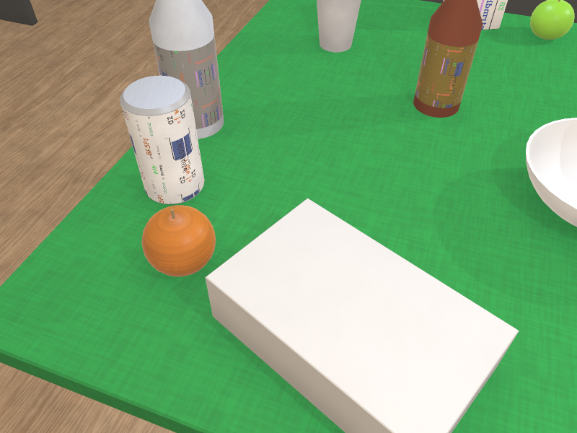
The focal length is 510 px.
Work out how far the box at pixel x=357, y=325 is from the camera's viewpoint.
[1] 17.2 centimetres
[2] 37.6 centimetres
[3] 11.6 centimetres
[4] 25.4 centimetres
2
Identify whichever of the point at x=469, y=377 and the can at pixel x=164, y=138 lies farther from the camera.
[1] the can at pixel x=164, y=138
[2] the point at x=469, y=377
1
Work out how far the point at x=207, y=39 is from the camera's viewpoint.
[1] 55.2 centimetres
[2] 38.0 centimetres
1
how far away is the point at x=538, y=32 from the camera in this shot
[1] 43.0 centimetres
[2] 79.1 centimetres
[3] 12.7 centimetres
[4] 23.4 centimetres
2
